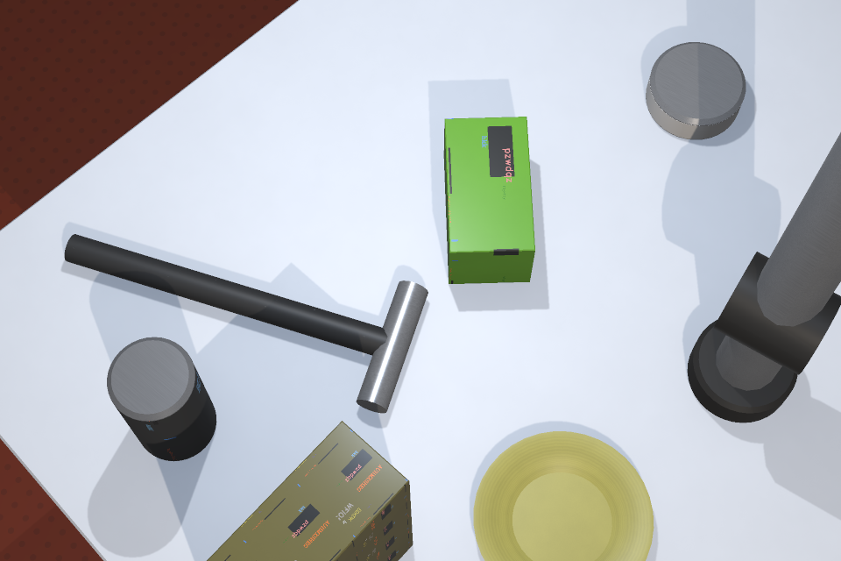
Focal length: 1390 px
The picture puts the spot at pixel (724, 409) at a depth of 1126 millimeters.
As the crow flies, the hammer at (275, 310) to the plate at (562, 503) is 284 millimeters.
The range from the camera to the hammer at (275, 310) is 1161 millimeters.
